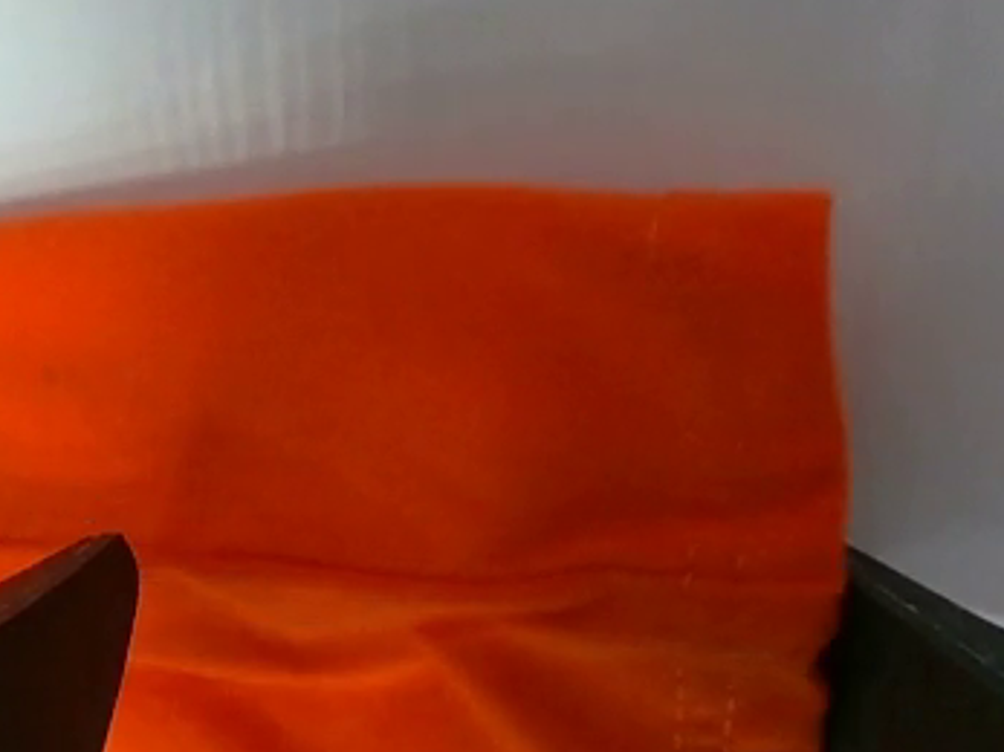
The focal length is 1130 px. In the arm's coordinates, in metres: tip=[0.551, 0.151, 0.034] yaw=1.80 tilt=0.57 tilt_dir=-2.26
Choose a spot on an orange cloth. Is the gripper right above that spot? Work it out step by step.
Orange cloth: at (470, 472)
Going straight down, the gripper lands at: (453, 556)
Gap right in the picture: about 0.003 m
Gap up in the picture: about 0.013 m
Picture right, in the arm's axes = (cos(yaw), sin(yaw)) = (cos(1.80), sin(1.80)) = (-0.227, 0.974)
Picture up, in the arm's axes = (-sin(yaw), cos(yaw)) = (-0.974, -0.227)
Move = gap right * picture right + gap up * picture up = 0.003 * (-0.227, 0.974) + 0.013 * (-0.974, -0.227) = (-0.013, 0.000) m
Target = tip + move = (0.551, 0.151) + (-0.013, 0.000) = (0.538, 0.151) m
Distance to move = sqrt((-0.013)^2 + 0.000^2) = 0.013 m
Lined up (within 0.02 m)? 0.013 < 0.02, so yes
